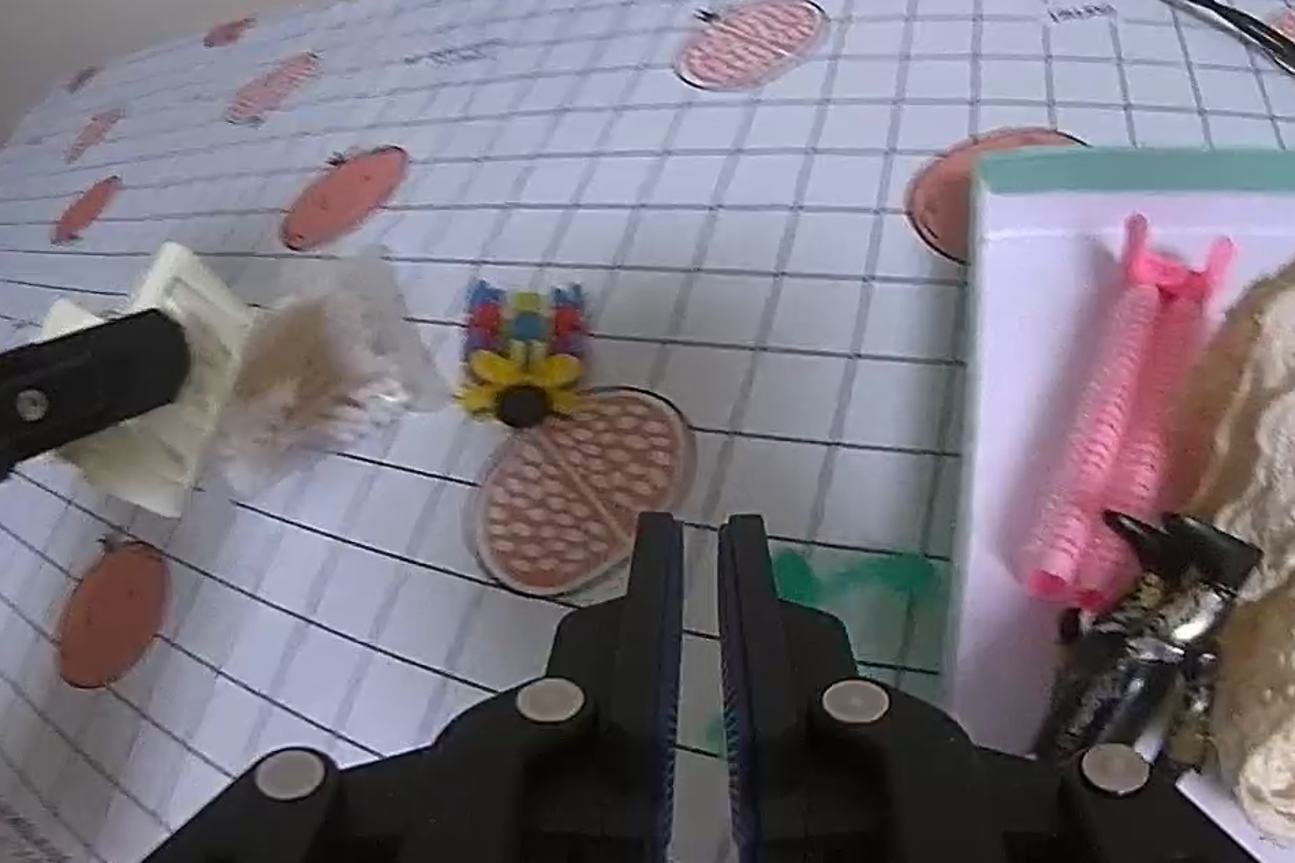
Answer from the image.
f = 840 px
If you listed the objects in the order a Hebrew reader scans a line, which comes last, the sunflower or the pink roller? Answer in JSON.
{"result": "the sunflower"}
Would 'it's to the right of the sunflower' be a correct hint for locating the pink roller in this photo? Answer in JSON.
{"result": "yes"}
